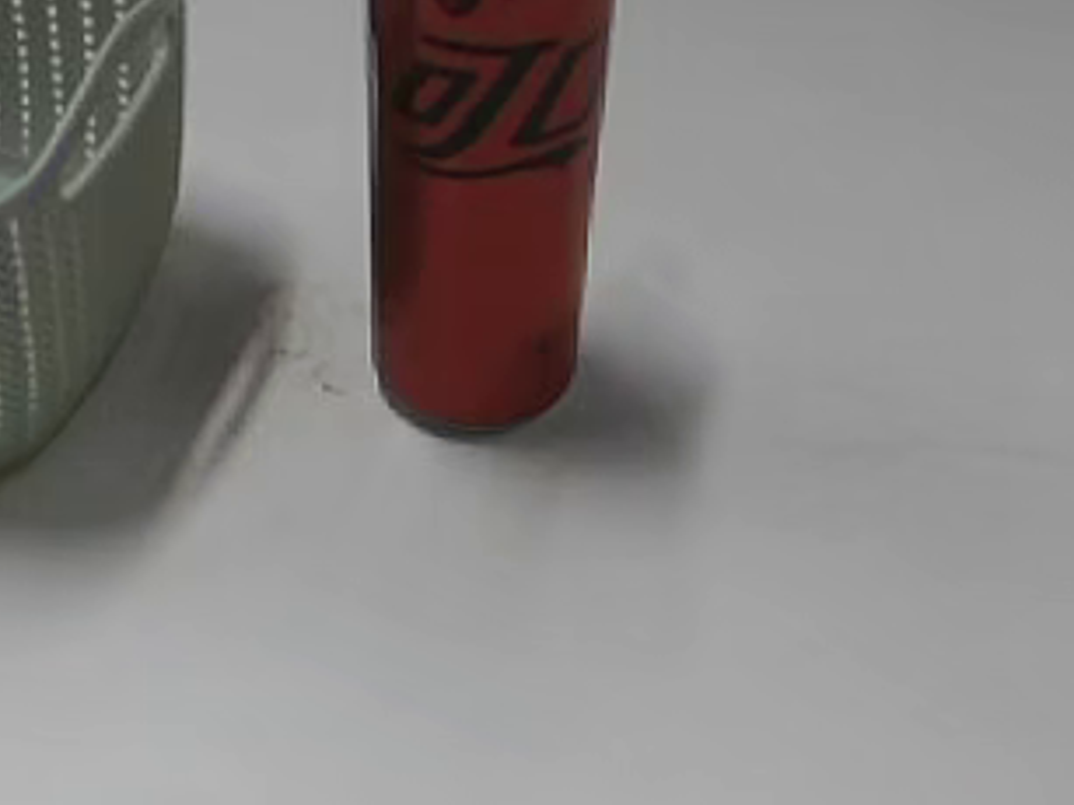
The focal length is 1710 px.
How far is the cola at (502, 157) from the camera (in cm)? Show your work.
Physical size ≈ 5.1 cm
Opposite edges: (372, 157), (596, 157)
Size in the image = 596 - 372 = 224 px
Distance = focal length * physical size / size in the image = 1710 * 5.1 / 224 = 38.9 cm
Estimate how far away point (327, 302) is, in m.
0.48
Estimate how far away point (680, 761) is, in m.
0.38
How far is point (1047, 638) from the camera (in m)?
0.41
